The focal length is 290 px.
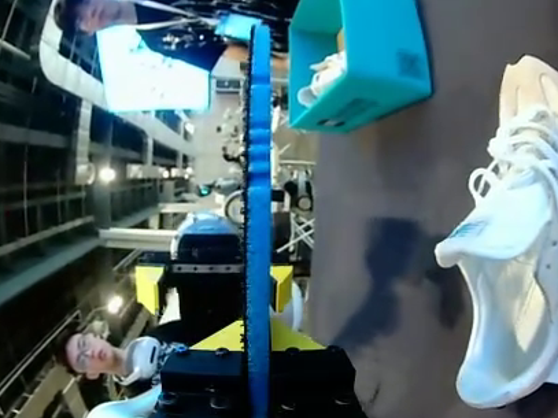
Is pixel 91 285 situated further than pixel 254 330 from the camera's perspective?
Yes

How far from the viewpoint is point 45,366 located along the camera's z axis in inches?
131.69

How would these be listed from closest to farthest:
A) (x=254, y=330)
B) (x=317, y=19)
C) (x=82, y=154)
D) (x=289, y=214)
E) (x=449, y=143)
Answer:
(x=254, y=330) < (x=449, y=143) < (x=317, y=19) < (x=289, y=214) < (x=82, y=154)

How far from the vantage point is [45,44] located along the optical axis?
309.5cm

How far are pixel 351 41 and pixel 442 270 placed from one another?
32.8 cm

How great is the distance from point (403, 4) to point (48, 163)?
5785 millimetres

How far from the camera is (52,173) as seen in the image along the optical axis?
4175mm

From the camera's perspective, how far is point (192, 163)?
22.340 feet

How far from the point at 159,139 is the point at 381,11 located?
7223mm

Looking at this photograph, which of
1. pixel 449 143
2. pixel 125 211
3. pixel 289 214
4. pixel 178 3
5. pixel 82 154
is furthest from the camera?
pixel 125 211

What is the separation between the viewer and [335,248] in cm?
76.1

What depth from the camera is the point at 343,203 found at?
713mm

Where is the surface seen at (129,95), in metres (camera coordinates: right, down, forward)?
(-0.862, -0.674, 1.432)

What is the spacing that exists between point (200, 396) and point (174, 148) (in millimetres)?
7411

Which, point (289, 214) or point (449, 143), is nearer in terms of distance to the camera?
point (449, 143)

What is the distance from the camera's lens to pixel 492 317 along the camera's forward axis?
0.583 feet

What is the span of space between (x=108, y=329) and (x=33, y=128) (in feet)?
15.018

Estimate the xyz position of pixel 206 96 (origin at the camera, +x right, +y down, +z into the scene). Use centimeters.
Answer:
(-41.1, -65.2, 154.1)

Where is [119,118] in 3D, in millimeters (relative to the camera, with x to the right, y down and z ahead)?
(-3729, -2175, 5857)

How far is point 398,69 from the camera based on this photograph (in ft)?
1.122

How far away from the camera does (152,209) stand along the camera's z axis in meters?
6.741

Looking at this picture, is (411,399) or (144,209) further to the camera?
(144,209)

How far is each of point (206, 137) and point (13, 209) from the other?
470.7 centimetres
